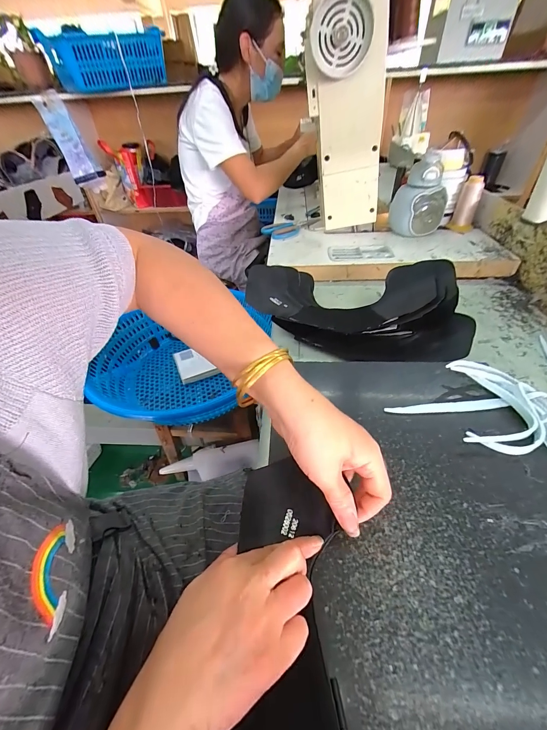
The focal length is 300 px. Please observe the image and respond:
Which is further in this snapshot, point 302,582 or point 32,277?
point 302,582

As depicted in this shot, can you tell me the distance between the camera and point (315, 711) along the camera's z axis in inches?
6.78

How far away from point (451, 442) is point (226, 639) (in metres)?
0.281

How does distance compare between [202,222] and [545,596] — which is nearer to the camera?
[545,596]

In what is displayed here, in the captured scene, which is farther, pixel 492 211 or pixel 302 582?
pixel 492 211

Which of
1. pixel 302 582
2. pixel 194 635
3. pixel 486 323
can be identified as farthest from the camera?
pixel 486 323

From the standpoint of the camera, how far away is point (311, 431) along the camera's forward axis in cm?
21.0

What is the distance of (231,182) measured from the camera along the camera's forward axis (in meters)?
1.011

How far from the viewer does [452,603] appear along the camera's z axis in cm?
22.5

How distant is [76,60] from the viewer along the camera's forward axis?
1.326 meters

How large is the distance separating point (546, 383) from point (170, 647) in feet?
1.787

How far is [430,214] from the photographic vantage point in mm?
737

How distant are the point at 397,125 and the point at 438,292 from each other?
67.86 inches

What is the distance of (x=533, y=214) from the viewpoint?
577mm

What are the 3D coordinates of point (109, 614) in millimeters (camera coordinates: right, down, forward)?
(-148, 224, 266)

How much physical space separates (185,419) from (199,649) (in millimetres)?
563

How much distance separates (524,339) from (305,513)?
0.500m

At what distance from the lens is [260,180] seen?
983 mm

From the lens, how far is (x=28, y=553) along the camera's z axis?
173 mm

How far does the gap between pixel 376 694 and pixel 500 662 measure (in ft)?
0.289

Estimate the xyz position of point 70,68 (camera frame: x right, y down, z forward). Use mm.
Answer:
(-926, -1348, 1348)

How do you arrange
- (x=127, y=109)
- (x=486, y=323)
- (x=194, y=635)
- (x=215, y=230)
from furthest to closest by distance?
(x=127, y=109), (x=215, y=230), (x=486, y=323), (x=194, y=635)

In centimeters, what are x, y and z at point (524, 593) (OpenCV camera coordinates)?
(19.3, 17.5, 22.7)
